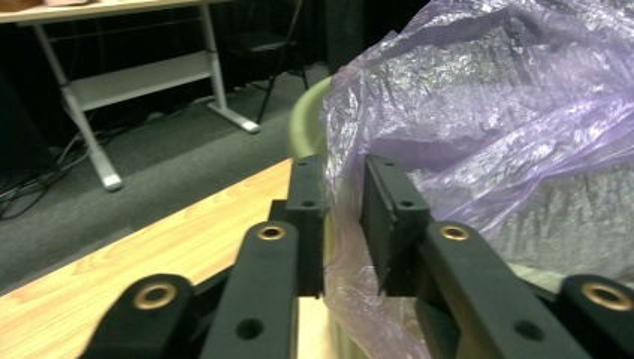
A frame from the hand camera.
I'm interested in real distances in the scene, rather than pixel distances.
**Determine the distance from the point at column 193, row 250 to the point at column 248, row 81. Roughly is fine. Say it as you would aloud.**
two hundred four centimetres

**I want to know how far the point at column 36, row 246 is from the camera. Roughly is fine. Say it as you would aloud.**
one hundred twenty centimetres

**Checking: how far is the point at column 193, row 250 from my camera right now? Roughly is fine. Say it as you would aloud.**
thirty-six centimetres

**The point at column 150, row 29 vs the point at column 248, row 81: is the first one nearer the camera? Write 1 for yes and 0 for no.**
1

